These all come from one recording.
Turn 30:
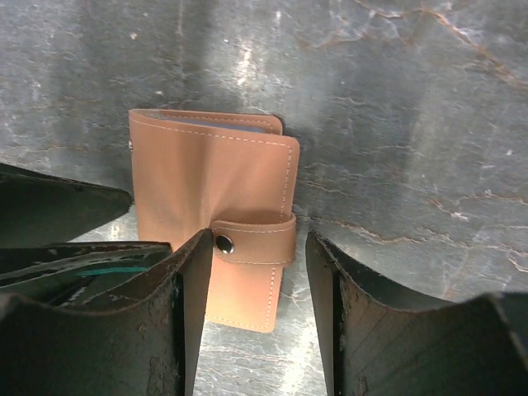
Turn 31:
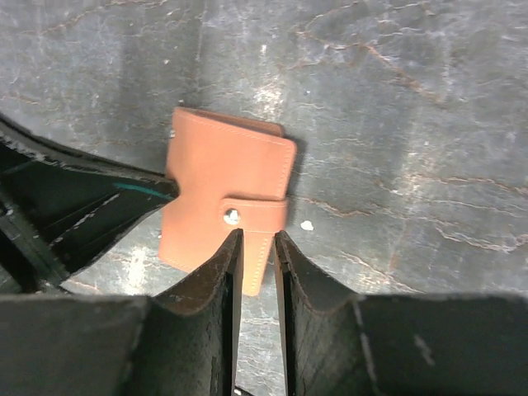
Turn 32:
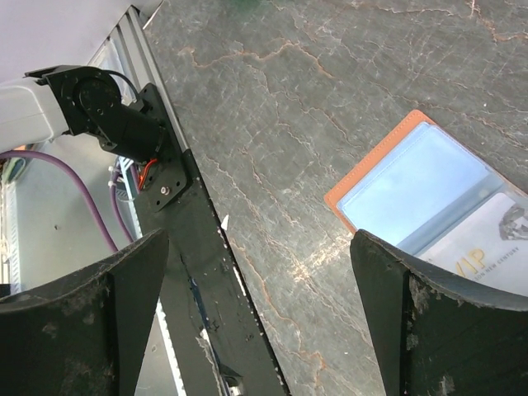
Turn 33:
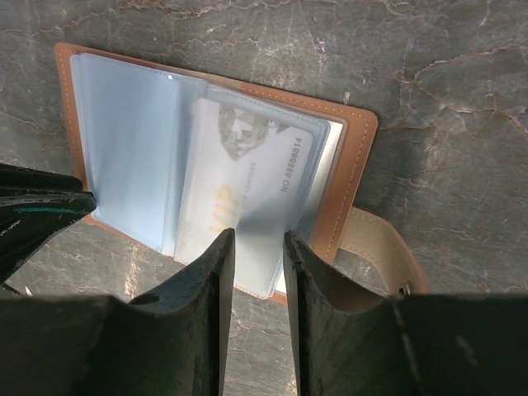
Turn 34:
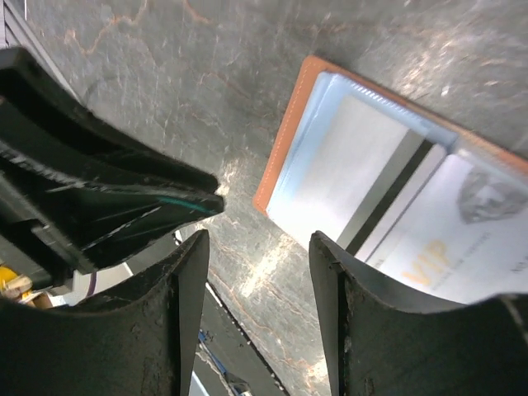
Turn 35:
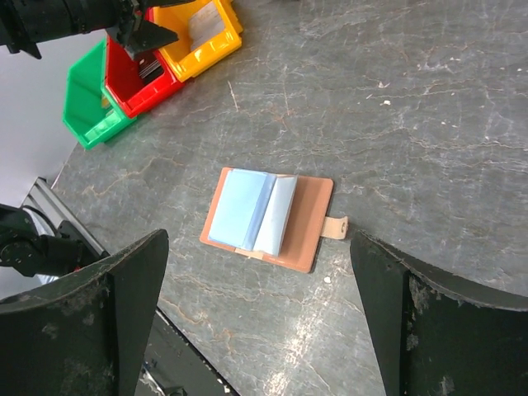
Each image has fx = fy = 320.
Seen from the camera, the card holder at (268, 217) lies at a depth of 37 centimetres.
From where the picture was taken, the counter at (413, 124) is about 33 centimetres away.
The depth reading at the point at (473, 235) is 27 centimetres.
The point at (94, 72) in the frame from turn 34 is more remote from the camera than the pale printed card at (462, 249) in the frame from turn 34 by 21 centimetres.
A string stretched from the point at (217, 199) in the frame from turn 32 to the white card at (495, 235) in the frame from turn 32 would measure 26 centimetres.
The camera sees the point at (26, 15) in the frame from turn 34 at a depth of 44 centimetres.
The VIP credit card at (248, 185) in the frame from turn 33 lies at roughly 15 centimetres from the camera.
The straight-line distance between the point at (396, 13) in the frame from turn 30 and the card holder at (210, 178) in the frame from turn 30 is 9 centimetres.
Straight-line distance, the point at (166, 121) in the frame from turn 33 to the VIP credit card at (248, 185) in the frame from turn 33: 5 centimetres.
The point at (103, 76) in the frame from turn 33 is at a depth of 15 centimetres.
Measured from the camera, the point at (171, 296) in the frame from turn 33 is 8 centimetres away.
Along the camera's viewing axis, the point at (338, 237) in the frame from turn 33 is 15 centimetres out.
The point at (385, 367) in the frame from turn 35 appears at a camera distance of 11 centimetres.
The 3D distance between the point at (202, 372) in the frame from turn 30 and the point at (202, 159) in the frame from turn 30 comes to 15 centimetres.
